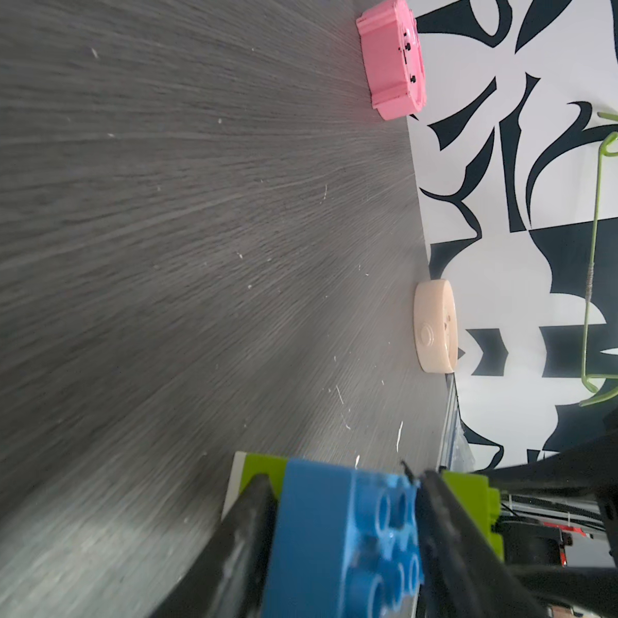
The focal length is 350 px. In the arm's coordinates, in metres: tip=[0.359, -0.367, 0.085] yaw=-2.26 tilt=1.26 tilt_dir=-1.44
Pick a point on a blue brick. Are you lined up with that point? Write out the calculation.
Blue brick: at (345, 544)
Going straight down, the gripper lands at: (339, 492)
Error right in the image ≈ -0.018 m
Error up in the image ≈ -0.005 m
Image right, in the arm's axes = (cos(yaw), sin(yaw)) = (cos(-2.26), sin(-2.26)) = (-0.636, -0.772)
Image up, in the arm's axes = (-sin(yaw), cos(yaw)) = (0.772, -0.636)
Move = error right × image right + error up × image up = -0.018 × (-0.636, -0.772) + (-0.005) × (0.772, -0.636) = (0.008, 0.017) m
Target = tip + move = (0.359, -0.367) + (0.008, 0.017) = (0.367, -0.350) m
Length of the move = √(0.008² + 0.017²) = 0.019 m
Lined up (within 0.02 m)? 0.019 < 0.02, so yes
